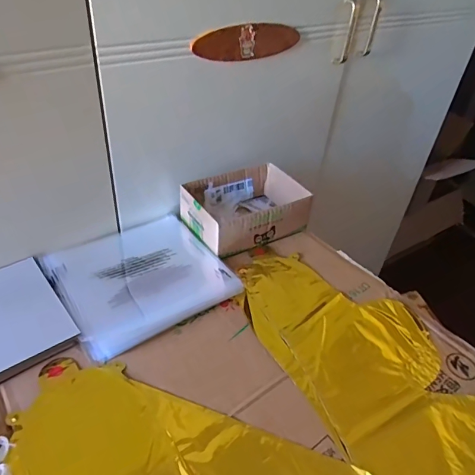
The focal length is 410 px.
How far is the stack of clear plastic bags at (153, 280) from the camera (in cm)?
57.7
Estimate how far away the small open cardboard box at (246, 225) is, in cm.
67.3
